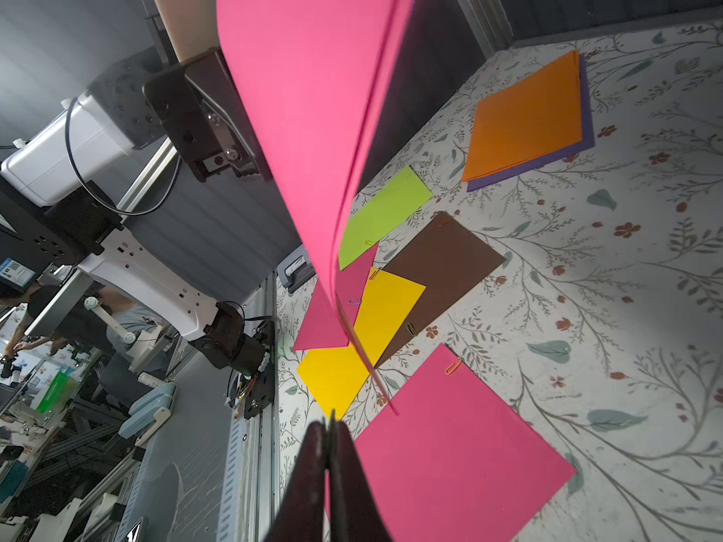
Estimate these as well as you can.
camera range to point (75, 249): 13.8 in.
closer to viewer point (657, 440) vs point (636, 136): Point (657, 440).
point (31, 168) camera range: 11.4 in.
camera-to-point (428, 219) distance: 19.9 in.
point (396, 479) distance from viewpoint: 12.0 in.
